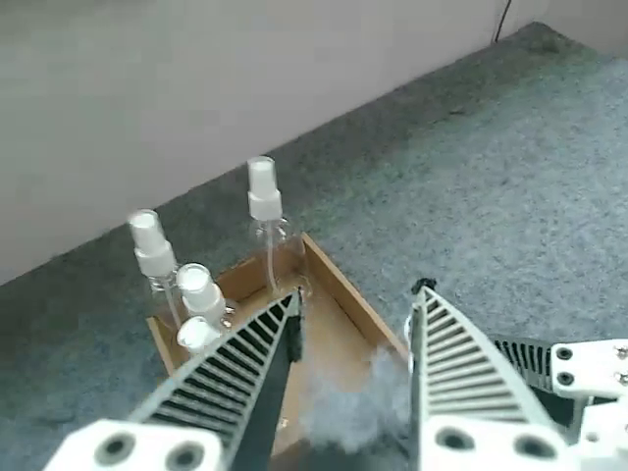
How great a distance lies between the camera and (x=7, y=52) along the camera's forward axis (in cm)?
35.1

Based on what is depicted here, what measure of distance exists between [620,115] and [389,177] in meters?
0.282

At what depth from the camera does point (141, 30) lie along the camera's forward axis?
0.396 m

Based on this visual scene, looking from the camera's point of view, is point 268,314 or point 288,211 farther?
point 288,211

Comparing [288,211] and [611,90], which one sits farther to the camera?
[611,90]

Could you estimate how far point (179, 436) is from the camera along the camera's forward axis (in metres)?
0.076

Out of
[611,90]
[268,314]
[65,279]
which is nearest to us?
[268,314]

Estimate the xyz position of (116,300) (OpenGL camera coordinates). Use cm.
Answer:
(-19.1, -6.3, -43.0)

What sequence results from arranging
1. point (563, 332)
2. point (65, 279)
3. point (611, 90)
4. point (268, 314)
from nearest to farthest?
1. point (268, 314)
2. point (563, 332)
3. point (65, 279)
4. point (611, 90)

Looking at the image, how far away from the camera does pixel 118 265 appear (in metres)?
0.461

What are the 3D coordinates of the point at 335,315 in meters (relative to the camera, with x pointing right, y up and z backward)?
(0.019, -0.070, -0.387)

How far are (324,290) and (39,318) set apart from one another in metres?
0.276

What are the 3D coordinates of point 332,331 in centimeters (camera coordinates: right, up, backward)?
(1.6, -8.2, -37.7)

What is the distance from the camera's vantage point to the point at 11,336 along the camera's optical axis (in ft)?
1.371

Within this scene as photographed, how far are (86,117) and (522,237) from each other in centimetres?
42.2

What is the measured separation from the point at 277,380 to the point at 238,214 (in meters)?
0.386

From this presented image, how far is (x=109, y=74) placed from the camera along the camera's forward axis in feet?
1.321

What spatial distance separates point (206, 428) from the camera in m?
0.085

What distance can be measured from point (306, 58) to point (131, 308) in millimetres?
328

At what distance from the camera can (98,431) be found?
76 mm

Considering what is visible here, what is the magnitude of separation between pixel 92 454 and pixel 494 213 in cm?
43.0

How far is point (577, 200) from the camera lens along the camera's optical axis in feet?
1.431

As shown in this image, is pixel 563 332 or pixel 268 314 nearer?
pixel 268 314
